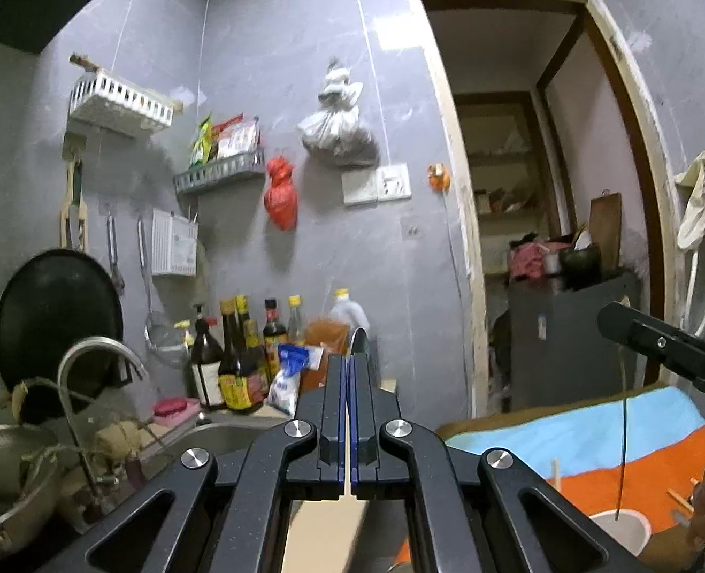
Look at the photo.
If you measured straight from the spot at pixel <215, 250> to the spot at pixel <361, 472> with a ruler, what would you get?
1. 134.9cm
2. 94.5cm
2
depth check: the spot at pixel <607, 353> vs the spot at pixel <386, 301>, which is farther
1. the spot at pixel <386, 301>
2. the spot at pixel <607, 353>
2
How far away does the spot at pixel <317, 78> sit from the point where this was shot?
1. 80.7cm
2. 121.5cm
1
